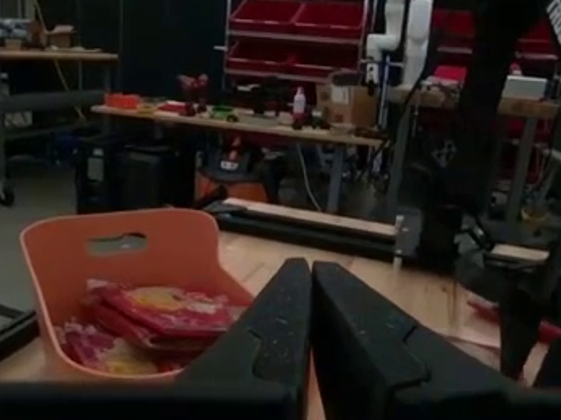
Not the pixel distance, the real one: how far is the orange basket located at x=71, y=249 from the surface at x=107, y=41?
(A) 14.9 feet (B) 27.5 feet
(A) 14.9 feet

How far off is the surface at x=387, y=120 from the surface at x=345, y=149?
(A) 1.1 feet (B) 0.5 feet
(A) 1.1 feet

Which has the lower depth value, the orange basket located at x=71, y=249 or the surface at x=241, y=91?
(A) the orange basket located at x=71, y=249 (B) the surface at x=241, y=91
(A) the orange basket located at x=71, y=249

